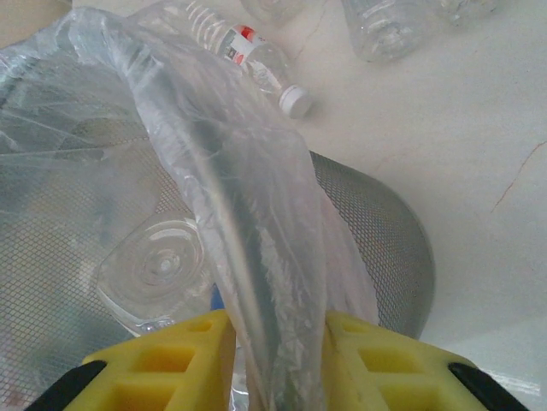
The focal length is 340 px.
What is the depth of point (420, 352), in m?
0.07
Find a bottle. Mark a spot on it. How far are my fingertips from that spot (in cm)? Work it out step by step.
Where the fingertips would meet: pixel (276, 325), depth ≈ 9.4 cm
Bottle: pixel (388, 29), depth ≈ 33.0 cm
Forward = object depth - fingertip depth = 33.0 - 9.4 = 23.6 cm
Right of the fingertips ≈ 11.4 cm
Down from the fingertips ≈ -20.8 cm
Total distance = √(forward² + right² + down²) = √(23.6² + 11.4² + (-20.8)²) = 33.5 cm
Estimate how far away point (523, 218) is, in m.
0.27
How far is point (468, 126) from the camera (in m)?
0.29
